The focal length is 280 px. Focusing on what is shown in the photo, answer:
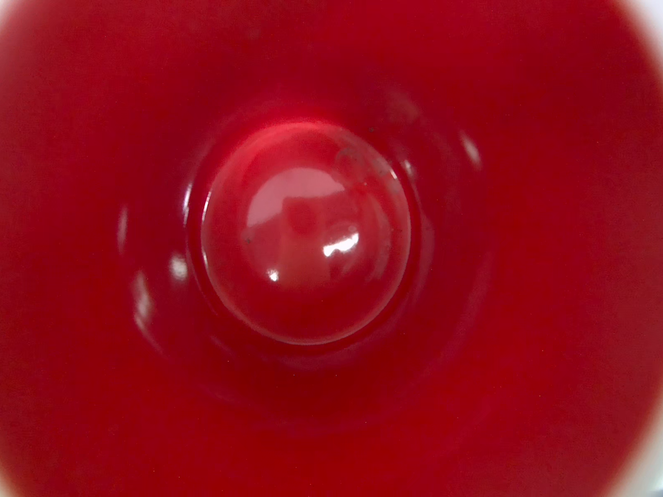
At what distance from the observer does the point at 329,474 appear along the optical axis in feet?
0.209

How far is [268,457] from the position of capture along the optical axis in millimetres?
64

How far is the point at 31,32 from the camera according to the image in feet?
0.113

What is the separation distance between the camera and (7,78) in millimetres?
34

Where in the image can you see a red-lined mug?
(304, 232)
